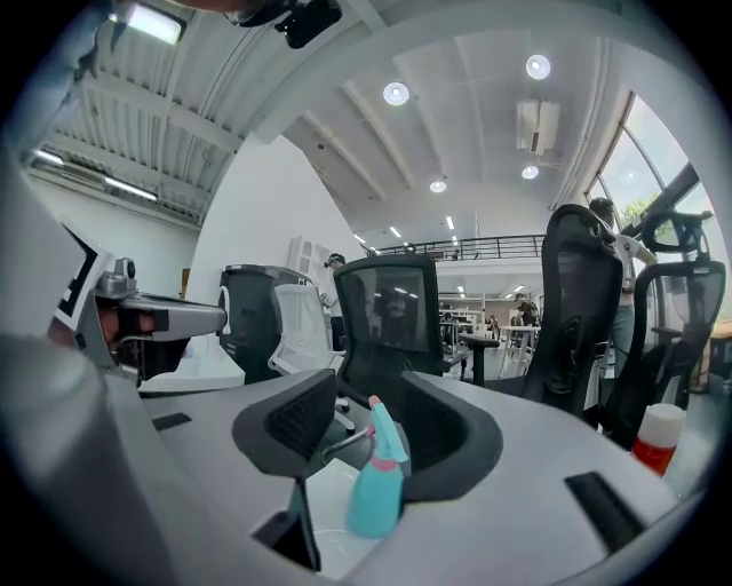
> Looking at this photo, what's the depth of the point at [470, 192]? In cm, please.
Approximately 479cm.
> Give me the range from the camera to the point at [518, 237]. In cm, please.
394cm, roughly.
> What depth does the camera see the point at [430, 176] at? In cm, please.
About 518cm from the camera.
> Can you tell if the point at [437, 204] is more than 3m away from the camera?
Yes
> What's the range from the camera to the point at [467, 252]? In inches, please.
Estimated at 199in.
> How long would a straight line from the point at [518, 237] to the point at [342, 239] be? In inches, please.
It's about 194in.
